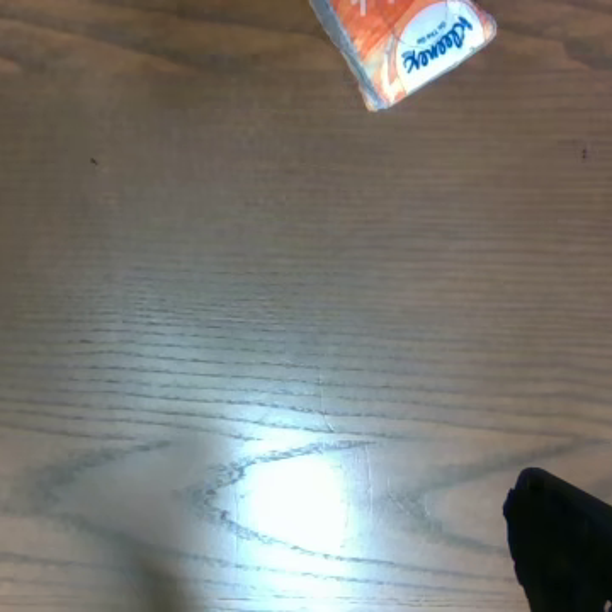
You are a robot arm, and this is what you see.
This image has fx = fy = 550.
- From fingertips to the snack bag @ column 403, row 39, what's the distance?
(A) 7.6in
(B) 4.2in
- A
